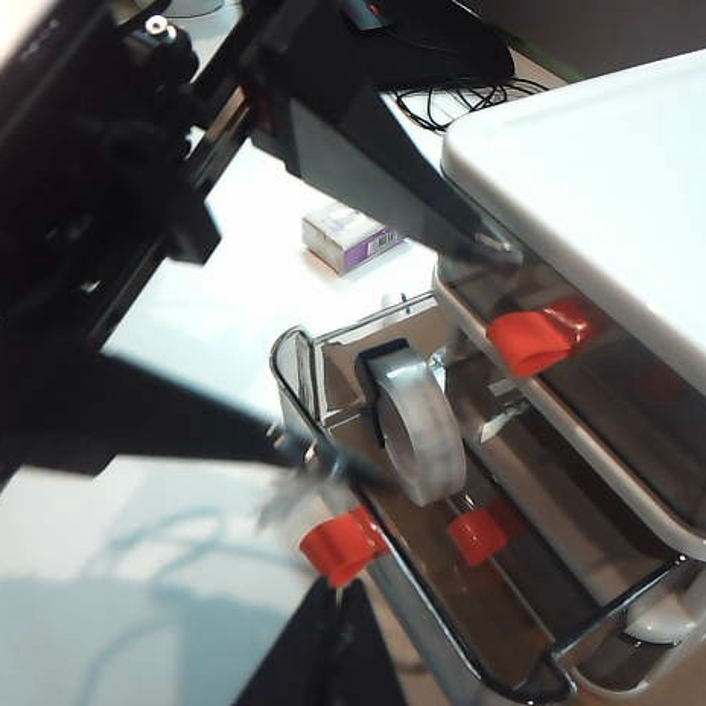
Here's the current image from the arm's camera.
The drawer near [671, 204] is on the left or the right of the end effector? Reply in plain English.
To reach the drawer near [671, 204], the hand has to go right.
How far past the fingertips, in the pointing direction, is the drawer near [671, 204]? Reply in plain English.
Measured along the approach axis, the fingertips are short of the drawer near [671, 204] by 10.5 cm.
